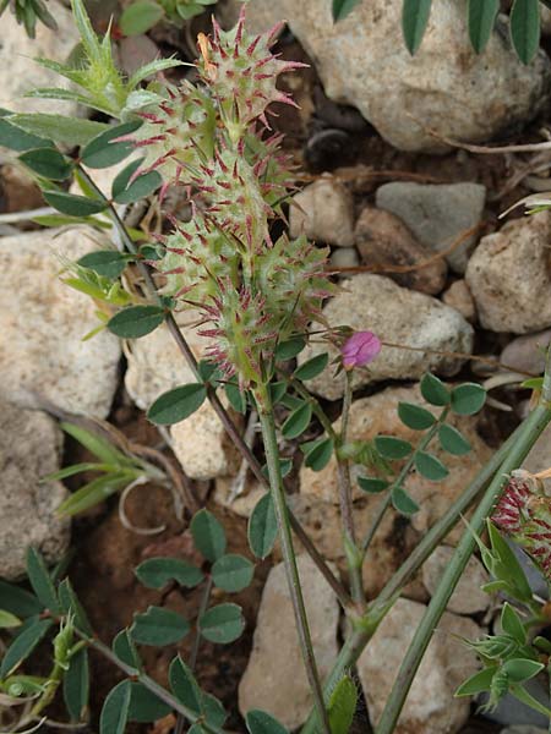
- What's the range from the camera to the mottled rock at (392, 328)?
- approx. 0.246 meters
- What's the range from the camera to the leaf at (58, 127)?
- approx. 0.212 meters
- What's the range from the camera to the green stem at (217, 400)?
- approx. 0.217 meters
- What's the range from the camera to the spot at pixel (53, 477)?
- approx. 0.250 meters
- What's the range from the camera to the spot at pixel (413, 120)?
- approx. 0.255 meters
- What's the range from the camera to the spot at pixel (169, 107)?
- approx. 0.184 meters
